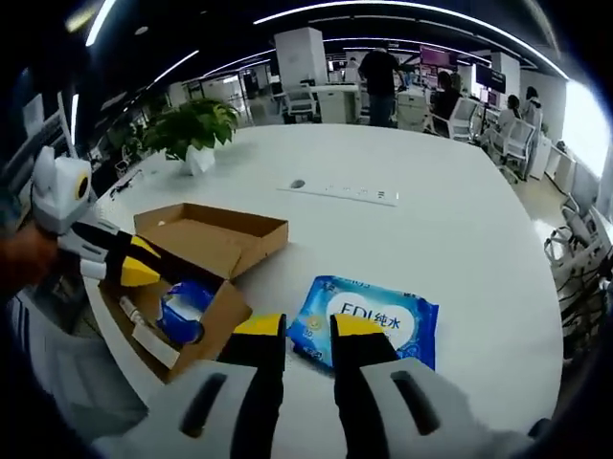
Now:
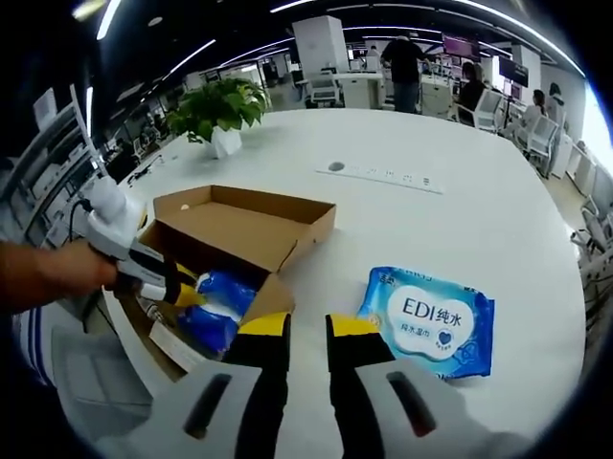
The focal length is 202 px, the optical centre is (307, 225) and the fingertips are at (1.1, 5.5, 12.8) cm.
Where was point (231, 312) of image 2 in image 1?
[196, 315]
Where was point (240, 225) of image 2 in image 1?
[207, 239]
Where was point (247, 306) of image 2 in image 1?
[204, 310]
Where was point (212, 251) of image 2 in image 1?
[179, 261]
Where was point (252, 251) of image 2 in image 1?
[211, 261]
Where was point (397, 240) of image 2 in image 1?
[345, 251]
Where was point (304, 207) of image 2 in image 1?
[259, 224]
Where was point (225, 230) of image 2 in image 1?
[194, 245]
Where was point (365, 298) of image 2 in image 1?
[305, 303]
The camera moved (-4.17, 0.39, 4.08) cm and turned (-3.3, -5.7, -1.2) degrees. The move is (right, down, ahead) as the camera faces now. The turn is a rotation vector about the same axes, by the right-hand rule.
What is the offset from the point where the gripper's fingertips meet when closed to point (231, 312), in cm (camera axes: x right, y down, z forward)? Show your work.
Match in image 1: (196, 315)
Lens distortion: too large to triangulate
Depth by eye ≈ 21.3 cm
Right of the camera ≈ -8.9 cm
Down from the camera ≈ 10.3 cm
Offset = (right, down, depth) − fingertips = (-8.9, 10.3, 21.3) − (1.1, 5.5, 12.8) = (-10.0, 4.8, 8.5) cm
Between the fingers? no
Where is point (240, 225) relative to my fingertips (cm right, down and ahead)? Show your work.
Match in image 1: (207, 239)
Lens distortion: small
With the camera's turn undone = (207, 239) rotated by (3.3, 5.7, 1.2) degrees = (231, 225)
Disparity in x = 231 − 240 = -9 px, too small to triangulate
Depth by eye ≈ 31.0 cm
Right of the camera ≈ -10.5 cm
Down from the camera ≈ -0.1 cm
Offset = (right, down, depth) − fingertips = (-10.5, -0.1, 31.0) − (1.1, 5.5, 12.8) = (-11.6, -5.6, 18.2) cm
Between the fingers? no
